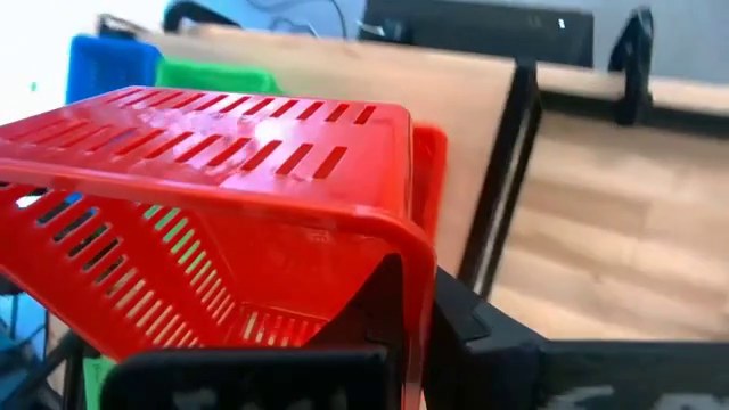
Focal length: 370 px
**Which of the two, the surface at (209, 276) or the surface at (671, 326), is further from the camera?**
The surface at (671, 326).

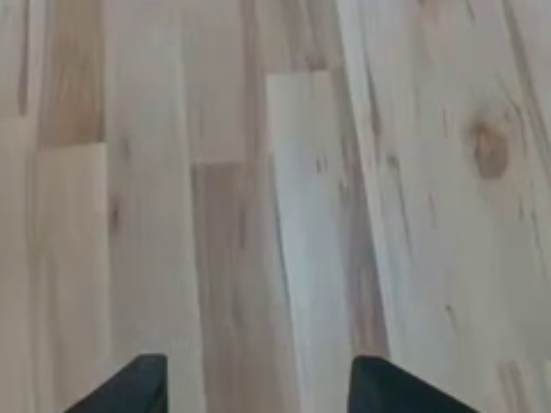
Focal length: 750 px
**Which of the two, the surface at (306, 19) or the surface at (483, 331), is further from the camera?**
The surface at (306, 19).

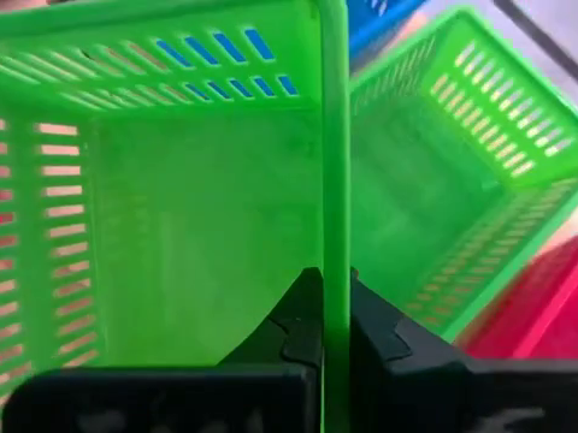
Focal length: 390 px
**Which of the two, the surface at (184, 280) or the surface at (35, 18), is further from the camera?**
The surface at (184, 280).

